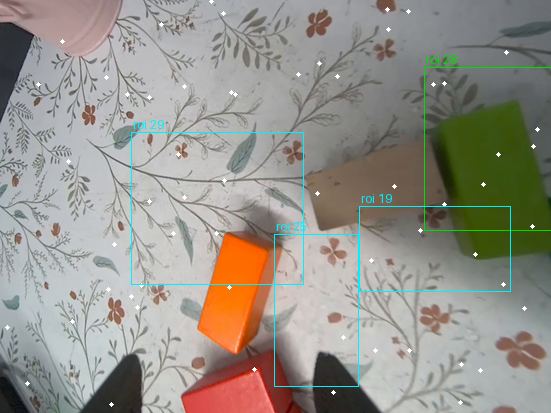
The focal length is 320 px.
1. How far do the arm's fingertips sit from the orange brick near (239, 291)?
Approximately 8.7 centimeters.
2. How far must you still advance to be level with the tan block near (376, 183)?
Approximately 7.9 centimeters.
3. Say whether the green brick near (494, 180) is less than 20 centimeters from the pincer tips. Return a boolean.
True
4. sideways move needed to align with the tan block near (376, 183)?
7.0 centimeters to the right.
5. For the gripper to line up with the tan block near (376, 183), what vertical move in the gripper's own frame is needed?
2.2 centimeters up.
